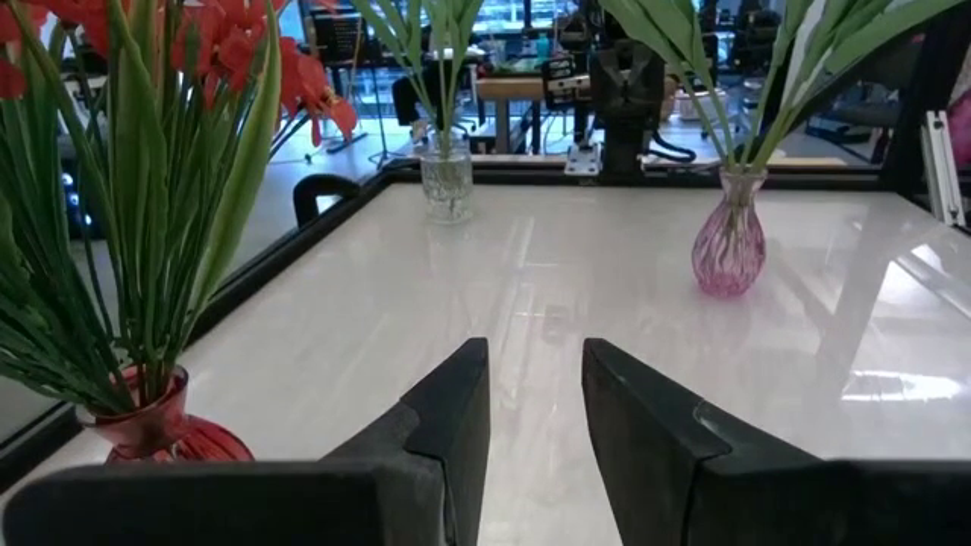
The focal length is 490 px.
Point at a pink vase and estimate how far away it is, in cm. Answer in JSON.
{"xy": [730, 243], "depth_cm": 41.7}
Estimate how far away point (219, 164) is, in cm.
17.8
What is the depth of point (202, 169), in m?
0.17
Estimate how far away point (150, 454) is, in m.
0.19
